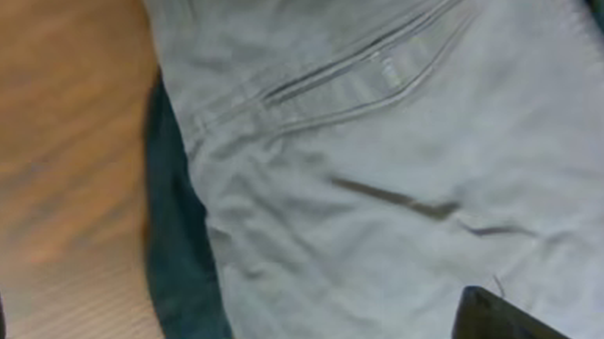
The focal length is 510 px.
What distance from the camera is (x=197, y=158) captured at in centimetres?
24.1

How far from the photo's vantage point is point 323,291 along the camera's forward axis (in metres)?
0.270

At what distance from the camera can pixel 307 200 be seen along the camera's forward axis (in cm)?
26.3

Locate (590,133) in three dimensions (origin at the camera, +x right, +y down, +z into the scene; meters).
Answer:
(0.172, -0.022, 0.332)

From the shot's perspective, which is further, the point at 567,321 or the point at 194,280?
the point at 567,321

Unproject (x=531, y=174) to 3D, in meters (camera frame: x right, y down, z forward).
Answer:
(0.131, 0.002, 0.318)

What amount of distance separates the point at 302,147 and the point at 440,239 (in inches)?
3.81

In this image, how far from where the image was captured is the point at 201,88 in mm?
237

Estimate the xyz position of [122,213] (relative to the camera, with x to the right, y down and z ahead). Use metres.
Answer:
(-0.094, 0.023, 0.256)

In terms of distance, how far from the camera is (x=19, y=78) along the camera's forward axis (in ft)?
0.764

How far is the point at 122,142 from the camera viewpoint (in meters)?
0.255

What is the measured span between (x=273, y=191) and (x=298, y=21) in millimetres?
87

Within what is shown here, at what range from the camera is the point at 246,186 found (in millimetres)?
253

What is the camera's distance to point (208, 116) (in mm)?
239

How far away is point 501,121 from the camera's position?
30.7 centimetres

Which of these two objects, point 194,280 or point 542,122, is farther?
point 542,122

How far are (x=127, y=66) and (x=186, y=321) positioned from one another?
0.139 meters

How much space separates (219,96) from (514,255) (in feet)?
0.644

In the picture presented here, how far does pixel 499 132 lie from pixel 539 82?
40 millimetres

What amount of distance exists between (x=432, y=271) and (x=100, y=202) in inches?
7.21

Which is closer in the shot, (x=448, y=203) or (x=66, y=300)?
(x=66, y=300)
